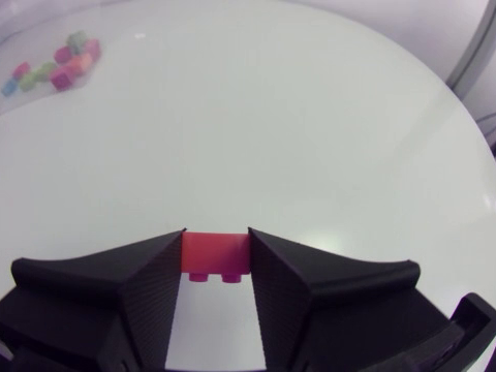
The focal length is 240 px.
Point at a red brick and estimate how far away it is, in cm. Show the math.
Pixel: (216, 253)
Endpoints: (215, 274), (216, 233)
Size in the image = √((216 − 215)² + (274 − 233)²) = 41 px
True size ≈ 2.0 cm
Depth = focal length × true size / size in the image = 240 × 2.0 / 41 = 11.7 cm
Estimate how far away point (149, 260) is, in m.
0.06
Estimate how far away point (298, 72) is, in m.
0.31
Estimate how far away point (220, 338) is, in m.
0.15
